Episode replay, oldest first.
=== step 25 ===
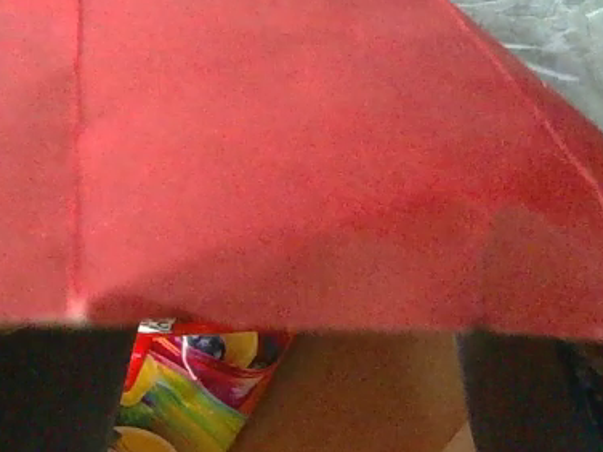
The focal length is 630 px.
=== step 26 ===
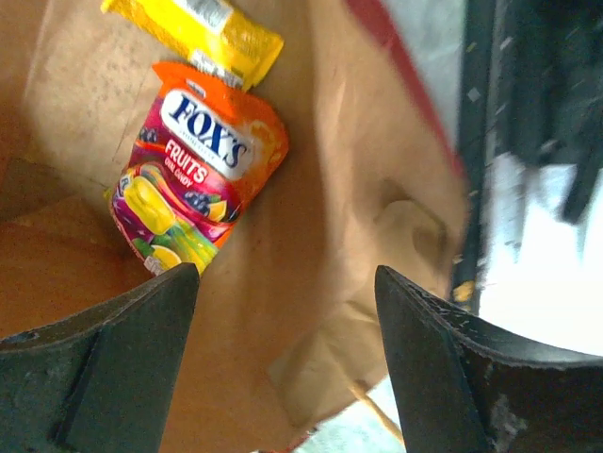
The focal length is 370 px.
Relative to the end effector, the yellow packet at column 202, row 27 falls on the left.
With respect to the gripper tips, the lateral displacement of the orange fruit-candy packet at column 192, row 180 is 8.0 cm left.
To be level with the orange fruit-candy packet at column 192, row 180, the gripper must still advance 11.5 cm.
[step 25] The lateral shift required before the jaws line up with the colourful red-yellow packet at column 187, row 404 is 5.2 cm left.
